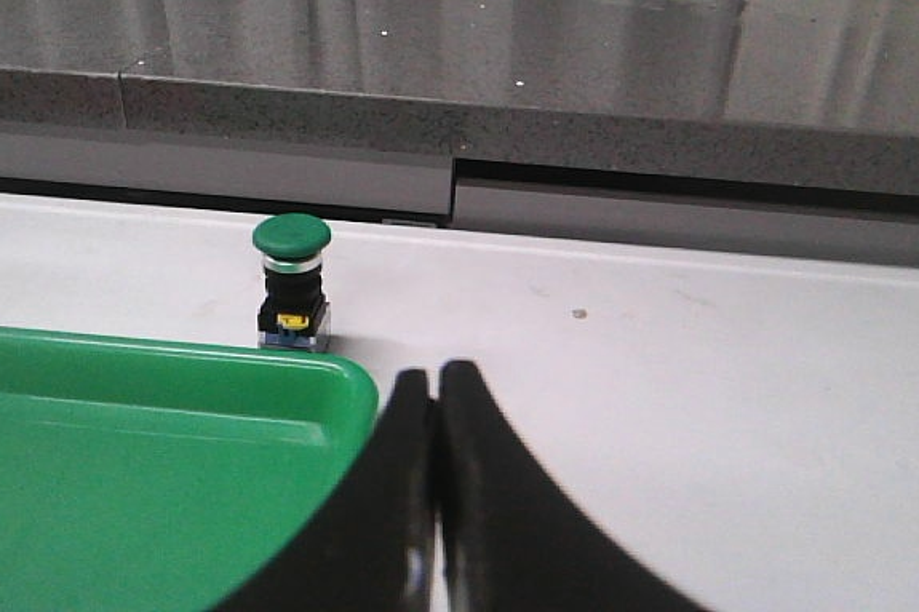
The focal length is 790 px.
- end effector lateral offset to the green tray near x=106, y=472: 5.6 inches left
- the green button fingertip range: 10.8 inches
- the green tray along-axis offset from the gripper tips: 7.1 inches
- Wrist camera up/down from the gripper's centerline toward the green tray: down
